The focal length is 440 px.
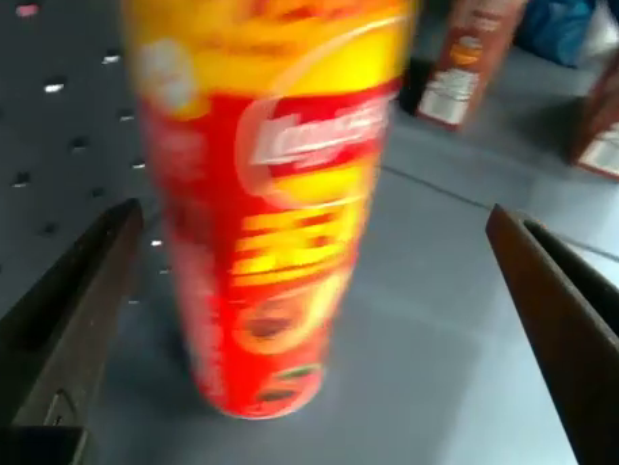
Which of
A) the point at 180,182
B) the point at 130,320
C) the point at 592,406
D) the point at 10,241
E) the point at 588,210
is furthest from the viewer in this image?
the point at 588,210

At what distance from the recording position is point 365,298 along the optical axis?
0.256 metres

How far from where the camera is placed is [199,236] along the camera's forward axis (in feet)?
0.404

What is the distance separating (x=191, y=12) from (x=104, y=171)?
113 mm

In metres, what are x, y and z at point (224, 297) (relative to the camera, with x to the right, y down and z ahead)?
(-0.027, 0.020, 0.136)

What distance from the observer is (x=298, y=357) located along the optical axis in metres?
0.163

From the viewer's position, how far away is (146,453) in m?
0.187

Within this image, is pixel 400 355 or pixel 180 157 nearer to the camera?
pixel 180 157

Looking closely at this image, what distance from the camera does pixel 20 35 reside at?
5.00 inches

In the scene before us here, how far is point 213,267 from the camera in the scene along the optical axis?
0.128 m

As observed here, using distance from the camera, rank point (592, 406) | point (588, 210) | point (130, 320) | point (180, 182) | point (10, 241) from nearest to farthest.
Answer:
point (592, 406)
point (180, 182)
point (10, 241)
point (130, 320)
point (588, 210)

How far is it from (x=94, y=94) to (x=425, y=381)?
19.8 centimetres

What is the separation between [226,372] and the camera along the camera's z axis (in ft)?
0.541

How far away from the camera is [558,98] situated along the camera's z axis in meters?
0.450

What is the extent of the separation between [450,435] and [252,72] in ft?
0.622

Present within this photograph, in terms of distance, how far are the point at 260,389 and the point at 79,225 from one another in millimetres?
99

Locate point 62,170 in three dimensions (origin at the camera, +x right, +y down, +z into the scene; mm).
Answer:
(-92, -23, 159)

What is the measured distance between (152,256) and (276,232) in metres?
0.135

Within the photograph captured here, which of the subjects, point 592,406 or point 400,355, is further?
point 400,355

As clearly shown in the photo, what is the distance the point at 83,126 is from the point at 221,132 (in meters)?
0.089

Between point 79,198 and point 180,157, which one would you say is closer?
point 180,157

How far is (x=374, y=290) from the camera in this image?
0.261 metres

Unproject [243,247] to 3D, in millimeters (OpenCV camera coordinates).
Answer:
(-18, 4, 121)
